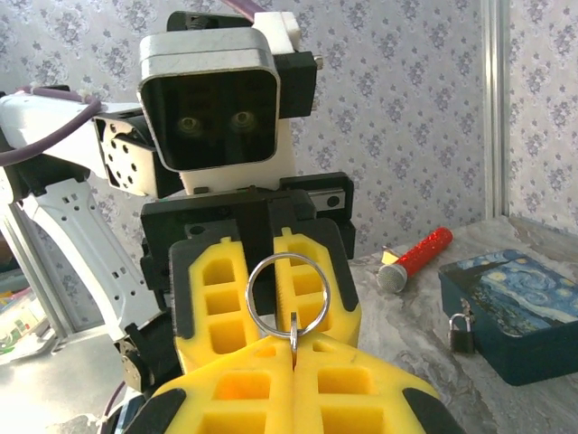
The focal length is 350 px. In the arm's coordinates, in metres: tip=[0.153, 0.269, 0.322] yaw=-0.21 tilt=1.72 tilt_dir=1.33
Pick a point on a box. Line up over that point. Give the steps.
Box: at (522, 305)
Where the gripper would land: below the image
Gap right in the image ≈ 0.246 m
Gap up in the image ≈ 0.297 m
Image right, in the arm's axes = (cos(yaw), sin(yaw)) = (cos(-0.21), sin(-0.21)) = (0.978, -0.208)
Image up, in the arm's axes = (-sin(yaw), cos(yaw)) = (0.208, 0.978)
Move = gap right × image right + gap up × image up = 0.246 × (0.978, -0.208) + 0.297 × (0.208, 0.978) = (0.302, 0.239) m
Goal = tip + move = (0.153, 0.269) + (0.302, 0.239) = (0.455, 0.508) m
Distance to move = √(0.302² + 0.239²) = 0.385 m
Lined up before moving (within 0.02 m)? 0.385 ≥ 0.02, so no
